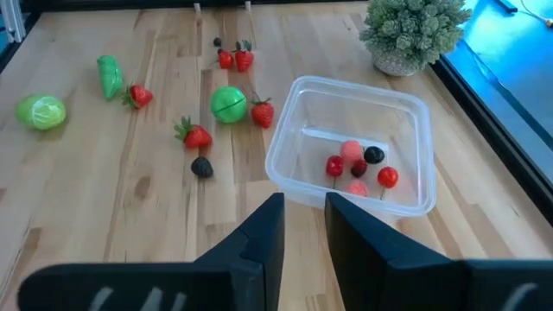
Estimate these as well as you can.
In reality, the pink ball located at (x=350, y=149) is 27 mm wide.
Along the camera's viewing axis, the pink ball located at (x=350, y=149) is 359 mm out.
